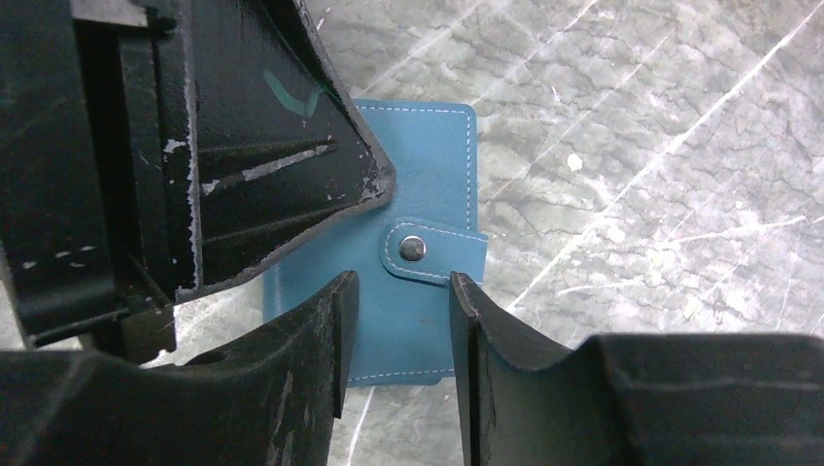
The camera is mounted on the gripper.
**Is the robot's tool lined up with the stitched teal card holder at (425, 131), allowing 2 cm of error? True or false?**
False

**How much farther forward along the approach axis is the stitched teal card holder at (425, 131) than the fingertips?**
0.045 m more.

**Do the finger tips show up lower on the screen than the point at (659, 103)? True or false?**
True.

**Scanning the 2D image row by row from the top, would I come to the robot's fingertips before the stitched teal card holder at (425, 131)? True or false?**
False.

